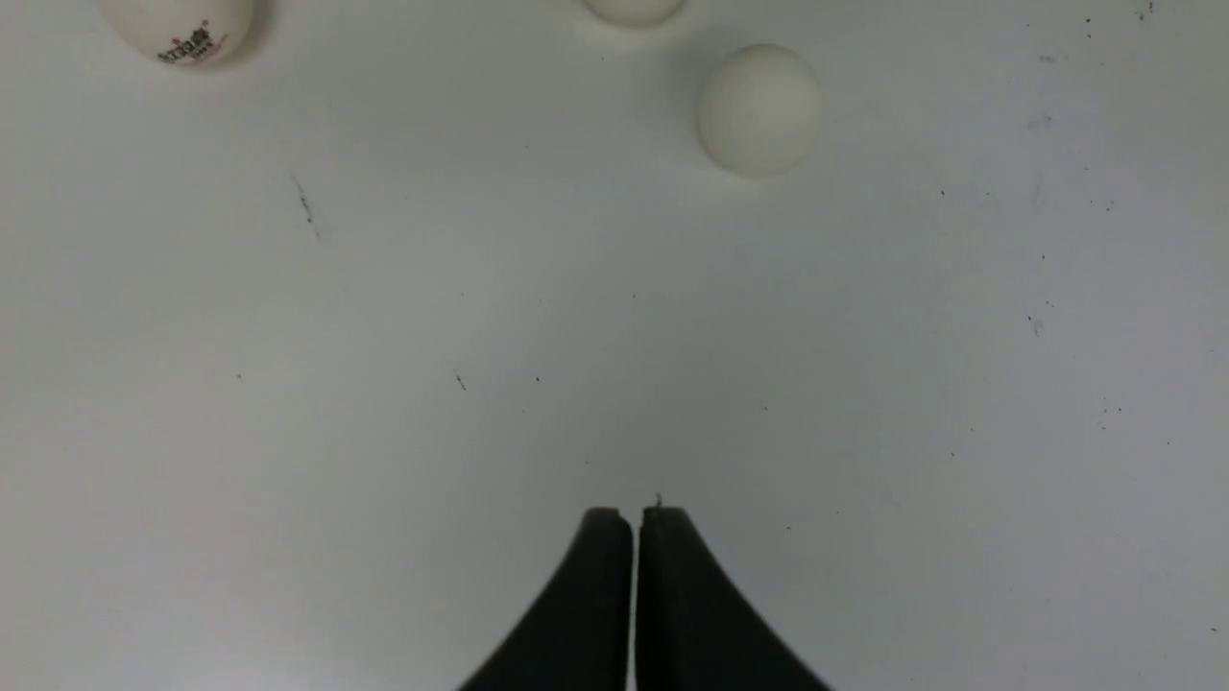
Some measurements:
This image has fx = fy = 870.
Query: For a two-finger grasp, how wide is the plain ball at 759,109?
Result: Approx. 0.039 m
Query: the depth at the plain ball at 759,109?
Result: Approx. 0.267 m
